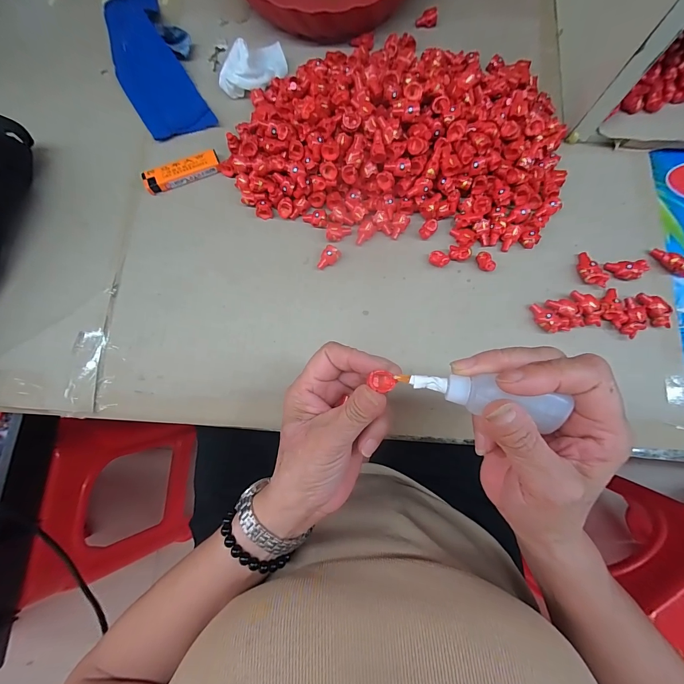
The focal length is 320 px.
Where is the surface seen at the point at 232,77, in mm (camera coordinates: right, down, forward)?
(-120, -290, 353)

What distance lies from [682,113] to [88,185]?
0.63 meters

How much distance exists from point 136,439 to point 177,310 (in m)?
0.52

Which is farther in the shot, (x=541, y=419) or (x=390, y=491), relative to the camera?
(x=390, y=491)

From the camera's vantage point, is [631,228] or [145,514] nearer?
[631,228]

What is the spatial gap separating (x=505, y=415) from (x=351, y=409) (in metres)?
0.09

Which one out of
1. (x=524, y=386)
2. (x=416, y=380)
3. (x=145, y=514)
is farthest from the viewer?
(x=145, y=514)

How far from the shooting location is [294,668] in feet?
0.58

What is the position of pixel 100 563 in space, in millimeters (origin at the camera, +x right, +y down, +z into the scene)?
(-486, 445, 650)

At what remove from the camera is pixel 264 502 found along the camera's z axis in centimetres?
22.8

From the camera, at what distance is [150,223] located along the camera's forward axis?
34.6cm

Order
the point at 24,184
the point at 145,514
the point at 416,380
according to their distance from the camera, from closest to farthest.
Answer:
the point at 416,380 → the point at 24,184 → the point at 145,514

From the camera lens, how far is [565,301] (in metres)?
0.31

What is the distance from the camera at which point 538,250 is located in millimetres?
326

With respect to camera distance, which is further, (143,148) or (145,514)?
(145,514)

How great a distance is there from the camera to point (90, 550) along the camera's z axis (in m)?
0.63

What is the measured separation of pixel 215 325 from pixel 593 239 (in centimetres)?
39.3

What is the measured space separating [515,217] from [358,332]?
19.8 cm

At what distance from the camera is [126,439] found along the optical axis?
664 mm

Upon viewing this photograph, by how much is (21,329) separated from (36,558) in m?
0.45

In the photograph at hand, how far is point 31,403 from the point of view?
0.32 m

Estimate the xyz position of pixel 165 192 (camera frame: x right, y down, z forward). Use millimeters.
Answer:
(-188, -160, 346)

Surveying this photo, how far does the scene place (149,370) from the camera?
313 millimetres
